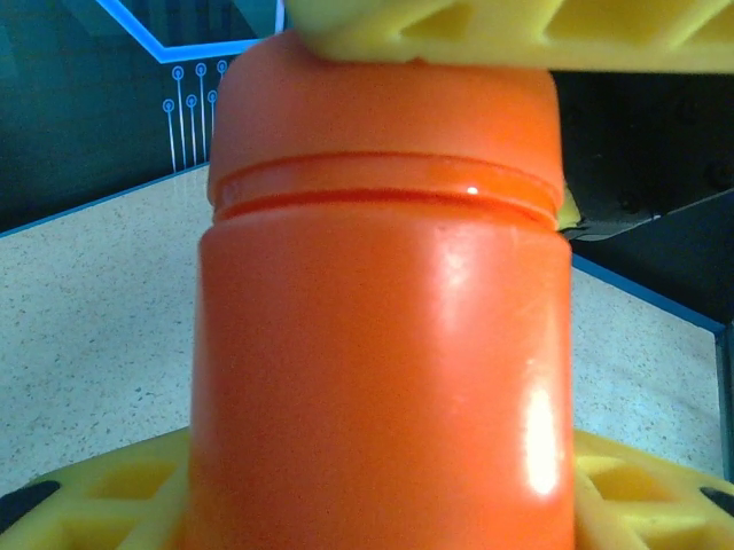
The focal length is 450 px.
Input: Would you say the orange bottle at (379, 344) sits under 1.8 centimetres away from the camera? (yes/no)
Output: No.
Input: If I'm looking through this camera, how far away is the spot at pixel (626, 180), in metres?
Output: 0.113 metres.
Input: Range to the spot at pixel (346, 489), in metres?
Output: 0.045 metres.
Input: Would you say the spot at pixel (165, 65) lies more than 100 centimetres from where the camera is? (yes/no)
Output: No.
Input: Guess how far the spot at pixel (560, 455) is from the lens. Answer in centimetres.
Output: 5.3 centimetres.
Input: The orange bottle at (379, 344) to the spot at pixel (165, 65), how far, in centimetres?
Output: 62.7 centimetres.
